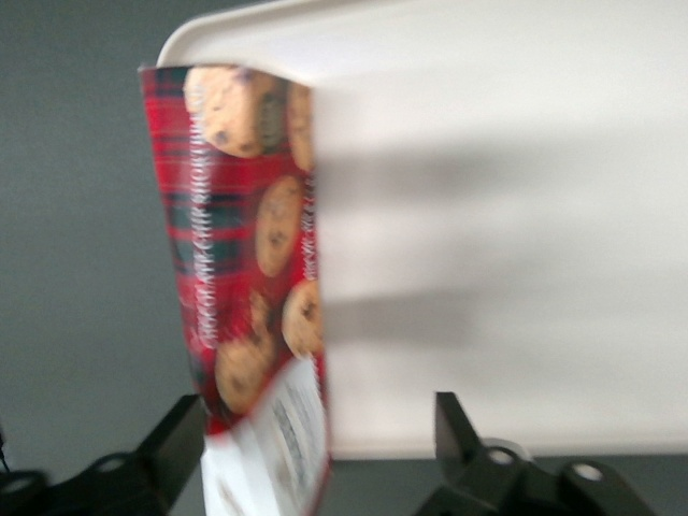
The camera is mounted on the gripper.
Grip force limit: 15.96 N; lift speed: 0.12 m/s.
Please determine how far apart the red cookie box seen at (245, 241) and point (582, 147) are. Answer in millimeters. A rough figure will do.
169 mm.
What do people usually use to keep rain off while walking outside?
An umbrella
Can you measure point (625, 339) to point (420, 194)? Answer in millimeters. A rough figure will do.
141 mm.
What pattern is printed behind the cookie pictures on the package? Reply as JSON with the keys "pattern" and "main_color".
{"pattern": "plaid", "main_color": "red"}
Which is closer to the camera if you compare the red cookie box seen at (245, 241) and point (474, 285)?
The red cookie box seen at (245, 241).
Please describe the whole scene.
A red package with pictures of cookies on it is near the left edge of a white tray, above a plain grey surface. Two black gripper fingers show at the bottom of the view. The picture is somewhat blurry, and shadows fall across the tray.
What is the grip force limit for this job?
15.96 N
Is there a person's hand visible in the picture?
No, there is no hand visible in the picture.
